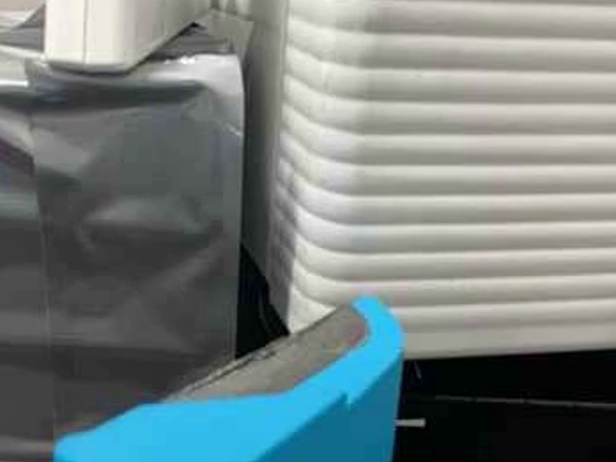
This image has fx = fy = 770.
Prompt: How distant is the spot at [370, 183] from the spot at [393, 298]? Answer in centimetres. Leave out the unit.
Response: 3.2

Prompt: The spot at [344, 41] is how far from the camera? Answer in centimetres. Leave out the unit.
Response: 17.3

Prompt: Is the spot at [358, 23] out past 30 centimeters from the camera? Write 1 for yes and 0 for no.
Response: 0

